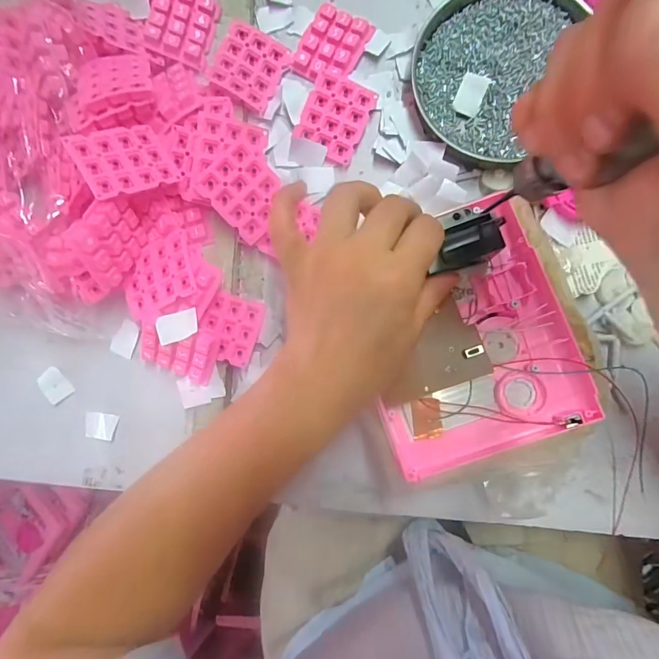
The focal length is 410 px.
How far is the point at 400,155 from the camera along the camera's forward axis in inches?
12.44

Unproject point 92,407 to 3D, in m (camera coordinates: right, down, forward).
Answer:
(-0.193, 0.063, 0.333)

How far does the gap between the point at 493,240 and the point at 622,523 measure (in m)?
0.23

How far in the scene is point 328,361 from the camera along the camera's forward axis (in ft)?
0.73

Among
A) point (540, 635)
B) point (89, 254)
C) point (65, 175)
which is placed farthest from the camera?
point (65, 175)

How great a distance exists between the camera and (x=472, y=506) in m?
0.30

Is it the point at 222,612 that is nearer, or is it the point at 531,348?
the point at 531,348

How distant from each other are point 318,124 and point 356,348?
0.20m

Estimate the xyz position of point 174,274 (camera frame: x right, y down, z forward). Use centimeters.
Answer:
(-11.1, -4.0, 29.4)

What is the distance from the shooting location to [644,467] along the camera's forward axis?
0.30 m

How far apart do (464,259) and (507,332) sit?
65 millimetres

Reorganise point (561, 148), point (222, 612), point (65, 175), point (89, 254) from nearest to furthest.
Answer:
1. point (561, 148)
2. point (89, 254)
3. point (65, 175)
4. point (222, 612)

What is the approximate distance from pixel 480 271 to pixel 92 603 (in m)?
0.31

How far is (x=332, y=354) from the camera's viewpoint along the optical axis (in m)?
0.22

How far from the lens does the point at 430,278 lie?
0.26m

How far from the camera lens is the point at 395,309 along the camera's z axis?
0.688ft

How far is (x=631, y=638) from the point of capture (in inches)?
8.69

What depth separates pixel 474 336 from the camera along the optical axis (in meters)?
0.28

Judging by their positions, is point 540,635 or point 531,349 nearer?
point 540,635

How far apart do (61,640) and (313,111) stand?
1.241 feet

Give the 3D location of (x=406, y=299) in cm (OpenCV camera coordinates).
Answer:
(3.9, -1.5, 21.0)

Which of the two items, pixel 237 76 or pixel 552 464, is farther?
pixel 237 76

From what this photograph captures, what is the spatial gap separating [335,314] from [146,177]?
0.586 feet
